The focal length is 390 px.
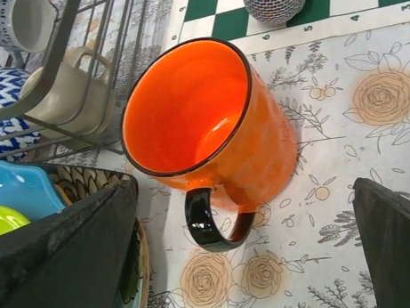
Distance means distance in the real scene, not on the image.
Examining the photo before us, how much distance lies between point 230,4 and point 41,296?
32.9cm

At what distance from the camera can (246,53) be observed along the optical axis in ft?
1.068

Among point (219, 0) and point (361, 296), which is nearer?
point (361, 296)

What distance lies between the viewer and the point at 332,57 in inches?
11.01

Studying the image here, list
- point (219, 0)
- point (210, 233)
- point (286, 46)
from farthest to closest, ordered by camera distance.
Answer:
point (219, 0) → point (286, 46) → point (210, 233)

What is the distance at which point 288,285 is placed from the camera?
233 millimetres

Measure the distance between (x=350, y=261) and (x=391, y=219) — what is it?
0.125 m

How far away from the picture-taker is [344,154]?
245mm

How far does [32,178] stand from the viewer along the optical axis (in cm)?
28.4

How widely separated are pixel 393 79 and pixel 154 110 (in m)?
0.162

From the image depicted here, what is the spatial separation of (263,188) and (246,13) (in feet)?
0.604

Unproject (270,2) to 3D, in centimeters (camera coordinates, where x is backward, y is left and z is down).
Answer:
(-28.4, -5.0, -11.5)

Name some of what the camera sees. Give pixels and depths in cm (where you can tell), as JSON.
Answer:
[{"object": "dark patterned plate", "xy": [87, 181], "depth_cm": 31.1}, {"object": "orange mug", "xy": [221, 128]}]

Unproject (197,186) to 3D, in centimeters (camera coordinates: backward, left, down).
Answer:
(-20.2, 0.4, 1.7)

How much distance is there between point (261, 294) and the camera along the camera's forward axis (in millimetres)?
239

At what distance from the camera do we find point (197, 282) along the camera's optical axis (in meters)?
0.266

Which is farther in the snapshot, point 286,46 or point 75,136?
point 75,136

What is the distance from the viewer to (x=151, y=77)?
0.248 meters
